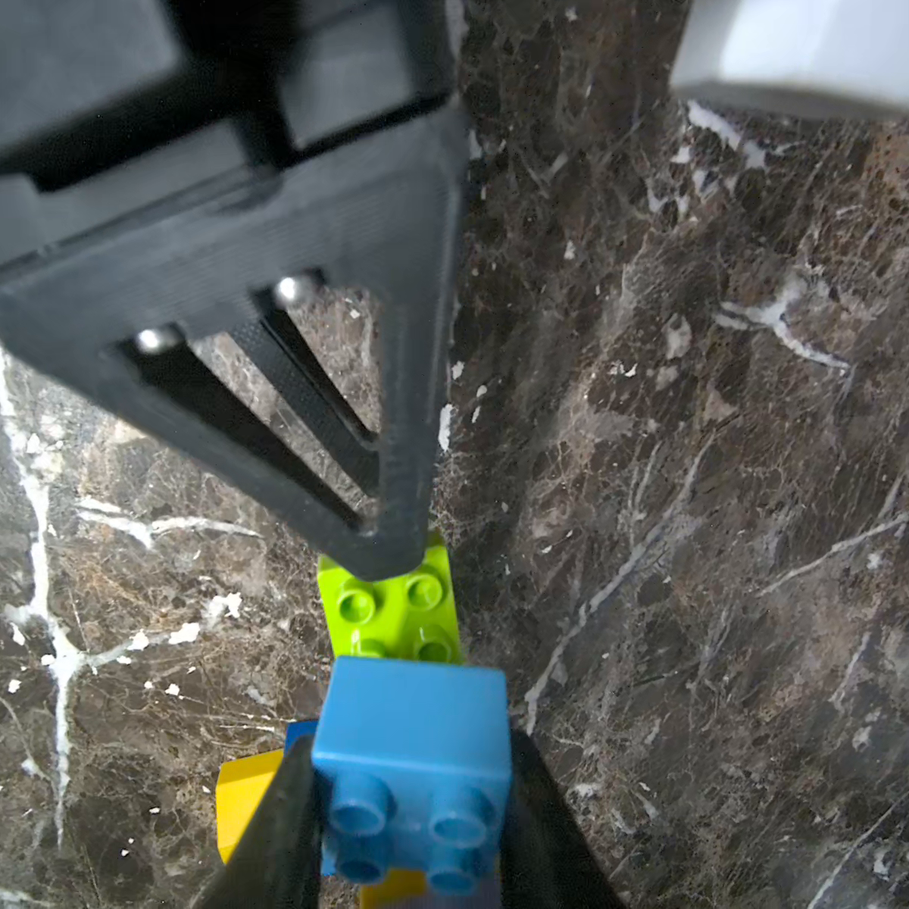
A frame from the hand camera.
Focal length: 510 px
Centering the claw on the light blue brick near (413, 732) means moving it 1 mm to the right and 15 mm up.
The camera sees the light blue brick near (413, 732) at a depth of 83 mm.
